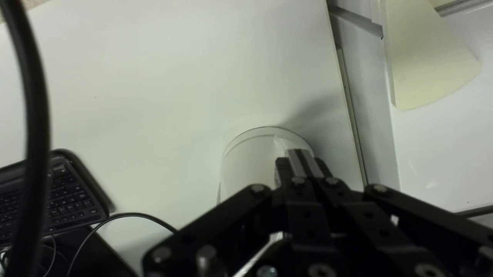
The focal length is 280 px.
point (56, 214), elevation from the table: 2.2 cm
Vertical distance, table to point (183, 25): 0.0 cm
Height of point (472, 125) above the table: 14.0 cm
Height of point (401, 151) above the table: 13.9 cm
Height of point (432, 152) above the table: 13.9 cm
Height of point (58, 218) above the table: 2.2 cm
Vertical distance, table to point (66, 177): 1.8 cm
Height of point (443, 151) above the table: 13.9 cm
